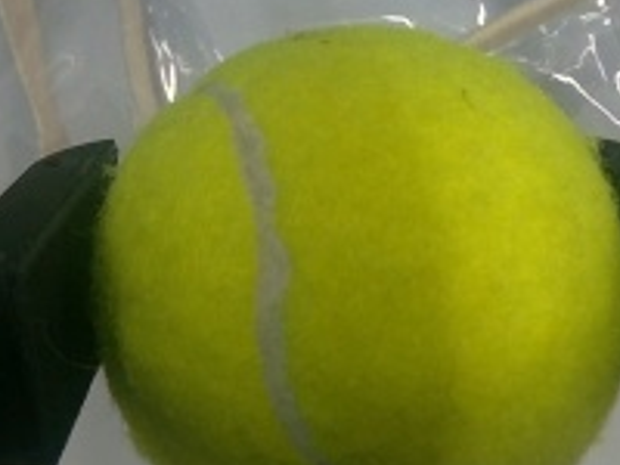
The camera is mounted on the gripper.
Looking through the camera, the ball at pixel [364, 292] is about 6.8 cm away.
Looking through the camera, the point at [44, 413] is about 7.6 cm away.
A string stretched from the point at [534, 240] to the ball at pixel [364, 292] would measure 2.0 cm.
